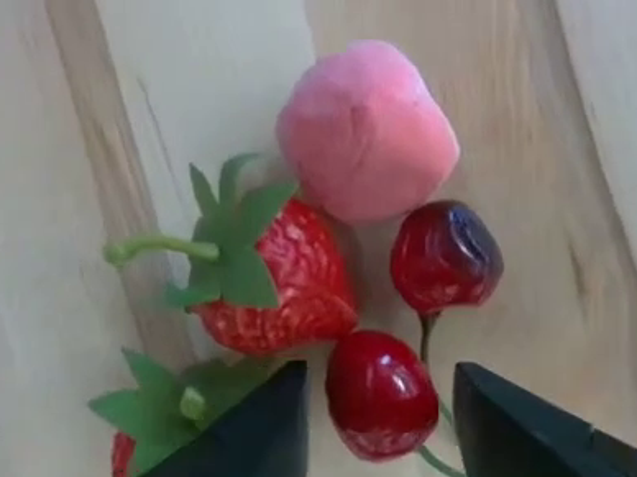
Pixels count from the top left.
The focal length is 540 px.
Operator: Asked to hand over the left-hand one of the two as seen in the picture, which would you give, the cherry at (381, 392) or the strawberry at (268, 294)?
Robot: the strawberry
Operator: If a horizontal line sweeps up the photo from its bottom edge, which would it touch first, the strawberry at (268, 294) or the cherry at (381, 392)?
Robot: the cherry
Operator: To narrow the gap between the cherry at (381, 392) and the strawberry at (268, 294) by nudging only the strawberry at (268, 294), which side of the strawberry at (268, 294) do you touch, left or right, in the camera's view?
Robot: left
